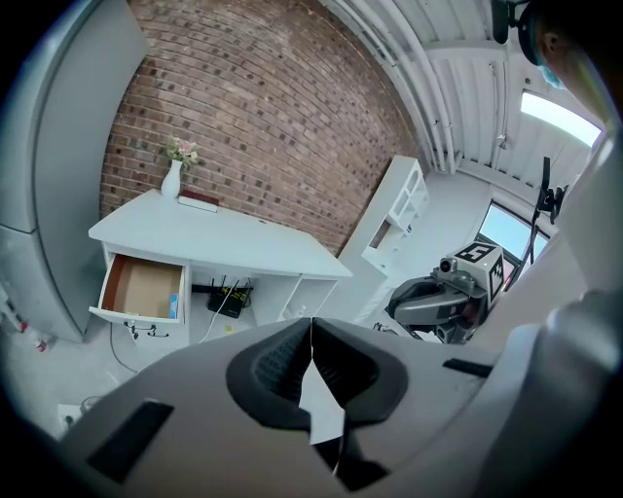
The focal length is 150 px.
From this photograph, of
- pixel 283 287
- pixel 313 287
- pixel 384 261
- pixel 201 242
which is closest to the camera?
pixel 201 242

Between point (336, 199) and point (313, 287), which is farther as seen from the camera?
point (336, 199)

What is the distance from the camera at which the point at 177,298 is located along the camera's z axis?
1.376 ft

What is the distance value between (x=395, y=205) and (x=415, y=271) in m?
1.56

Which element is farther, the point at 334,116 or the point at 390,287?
the point at 390,287

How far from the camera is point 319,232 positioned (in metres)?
1.66

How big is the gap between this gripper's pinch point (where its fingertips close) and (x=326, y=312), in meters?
1.99

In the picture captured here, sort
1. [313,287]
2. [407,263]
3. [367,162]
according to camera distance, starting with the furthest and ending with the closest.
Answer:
[407,263]
[367,162]
[313,287]

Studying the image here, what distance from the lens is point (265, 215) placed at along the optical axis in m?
1.21

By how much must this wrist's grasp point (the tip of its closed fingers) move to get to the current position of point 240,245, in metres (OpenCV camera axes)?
(-0.343, -0.064, 0.561)

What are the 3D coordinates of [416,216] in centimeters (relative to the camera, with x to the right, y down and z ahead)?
(188.1, -56.6, 231.2)

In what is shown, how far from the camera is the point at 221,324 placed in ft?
3.35

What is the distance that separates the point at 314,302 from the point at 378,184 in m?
1.66

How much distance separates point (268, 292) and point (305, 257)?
1.537 feet

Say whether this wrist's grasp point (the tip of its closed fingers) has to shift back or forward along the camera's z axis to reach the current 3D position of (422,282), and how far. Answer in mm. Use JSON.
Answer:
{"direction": "forward", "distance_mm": 82}

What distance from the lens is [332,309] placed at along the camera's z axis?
185.2 centimetres

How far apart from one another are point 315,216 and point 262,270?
102.0 centimetres

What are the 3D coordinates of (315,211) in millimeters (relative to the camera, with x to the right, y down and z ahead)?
(48, -370, 1480)

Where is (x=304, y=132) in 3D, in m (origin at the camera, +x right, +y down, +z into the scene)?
(-0.055, -0.913, 1.002)

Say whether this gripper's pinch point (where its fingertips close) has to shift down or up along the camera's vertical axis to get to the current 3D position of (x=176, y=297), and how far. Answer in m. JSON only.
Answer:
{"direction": "down", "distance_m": 0.128}

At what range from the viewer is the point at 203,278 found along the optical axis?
1.09 meters

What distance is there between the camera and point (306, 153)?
3.633ft

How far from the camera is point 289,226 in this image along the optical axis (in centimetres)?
139.9

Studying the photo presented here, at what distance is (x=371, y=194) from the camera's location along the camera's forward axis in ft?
5.90

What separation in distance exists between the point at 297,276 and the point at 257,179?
77.5 centimetres

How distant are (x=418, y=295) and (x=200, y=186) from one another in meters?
1.22

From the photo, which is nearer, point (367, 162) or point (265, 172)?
point (265, 172)
